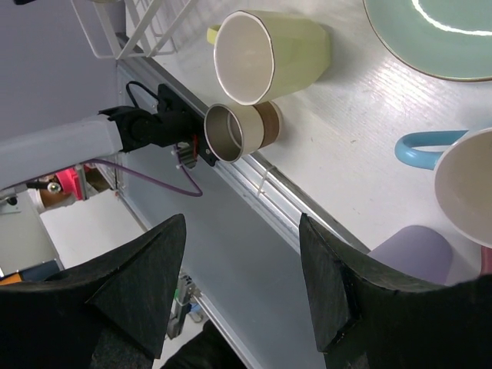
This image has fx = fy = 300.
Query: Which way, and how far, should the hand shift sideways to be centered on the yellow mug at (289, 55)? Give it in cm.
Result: Something like 3.8 centimeters right.
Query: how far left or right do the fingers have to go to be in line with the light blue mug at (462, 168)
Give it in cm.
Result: 15.6 centimeters right, roughly.
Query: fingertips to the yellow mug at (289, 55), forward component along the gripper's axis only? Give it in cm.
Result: That'd be 17.9 centimeters.
